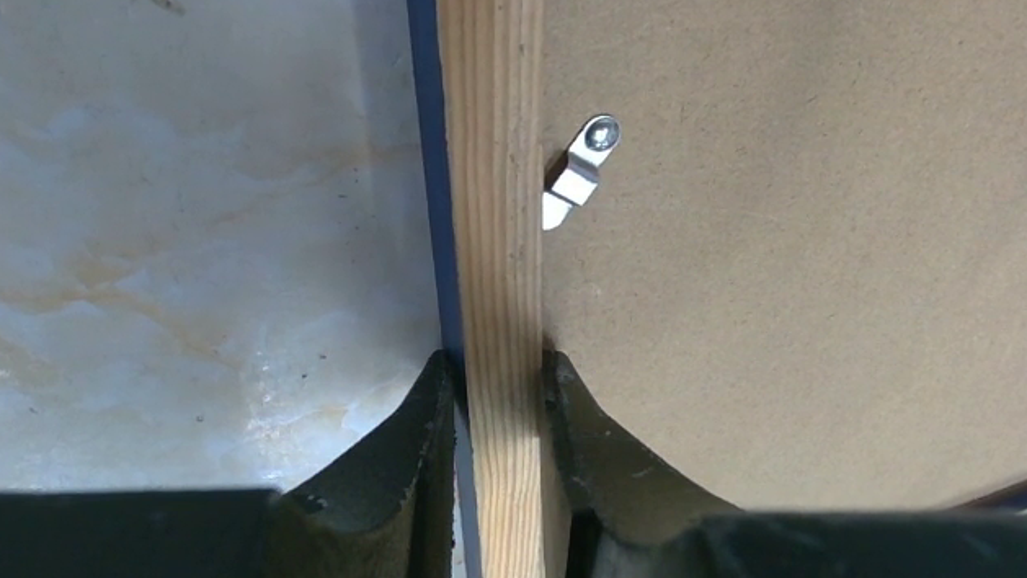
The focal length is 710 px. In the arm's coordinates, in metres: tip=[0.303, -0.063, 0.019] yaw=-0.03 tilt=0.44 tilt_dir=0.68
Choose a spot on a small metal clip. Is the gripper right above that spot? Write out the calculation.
Small metal clip: at (570, 185)
Where the gripper would land: (503, 370)
Offset right in the image ~ 0.013 m
Offset up in the image ~ 0.041 m
Image right, in the arm's axes = (cos(yaw), sin(yaw)) = (cos(-0.03), sin(-0.03)) = (1.000, -0.030)
Image up, in the arm's axes = (-sin(yaw), cos(yaw)) = (0.030, 1.000)
Move = offset right * image right + offset up * image up = 0.013 * (1.000, -0.030) + 0.041 * (0.030, 1.000) = (0.014, 0.041) m
Target = tip + move = (0.303, -0.063) + (0.014, 0.041) = (0.317, -0.022) m
Length of the move = sqrt(0.014**2 + 0.041**2) = 0.043 m
Lined up (within 0.02 m)? 0.043 >= 0.02, so no
